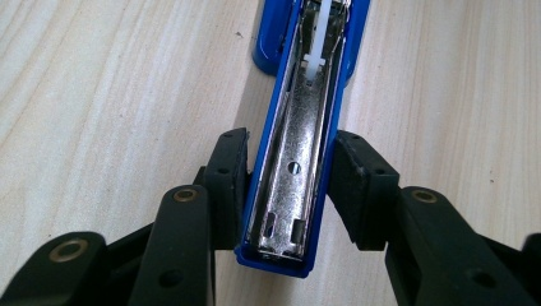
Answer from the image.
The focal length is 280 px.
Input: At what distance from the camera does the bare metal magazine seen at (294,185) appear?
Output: 8.9 cm from the camera.
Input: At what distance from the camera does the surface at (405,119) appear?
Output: 14.1 cm from the camera.
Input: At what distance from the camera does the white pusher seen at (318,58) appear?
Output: 9.6 cm from the camera.
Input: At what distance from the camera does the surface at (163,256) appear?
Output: 5.3 cm from the camera.
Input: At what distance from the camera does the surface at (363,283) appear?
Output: 12.1 cm from the camera.
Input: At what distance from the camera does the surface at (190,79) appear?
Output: 12.9 cm from the camera.
